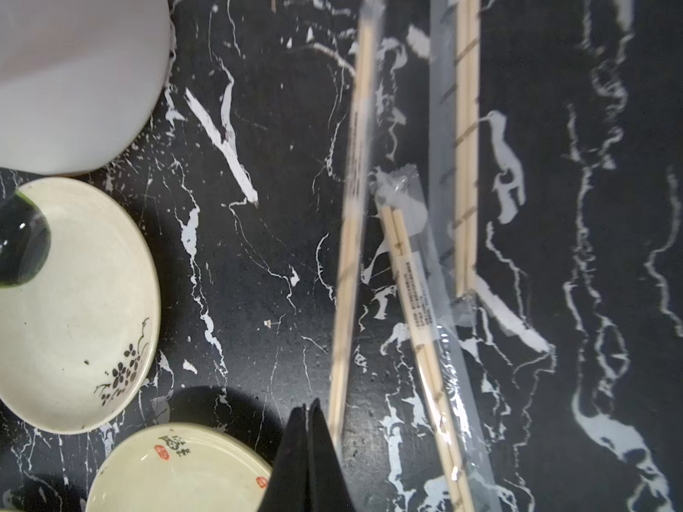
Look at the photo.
Input: Can you tell how far point (590, 56) is from the camera?
a. 3.1 in b. 20.5 in c. 11.0 in d. 5.9 in
Output: d. 5.9 in
Input: Can you tell how far point (84, 150) is from the camera?
a. 8.8 in b. 5.9 in
Output: b. 5.9 in
Input: Can you tell how far point (407, 320) is from the camera?
a. 3.0 in b. 13.0 in c. 27.2 in d. 6.2 in
Output: d. 6.2 in
Input: Can you tell how far point (486, 344) is from the camera?
a. 2.2 in b. 6.1 in c. 3.7 in
Output: b. 6.1 in
Input: Can you tell how far point (326, 84) is from the camera?
a. 6.3 in b. 8.9 in
Output: a. 6.3 in
Input: Can you tell how far point (579, 22) is from the camera?
a. 13.2 in b. 19.9 in c. 8.8 in d. 5.9 in
Output: d. 5.9 in
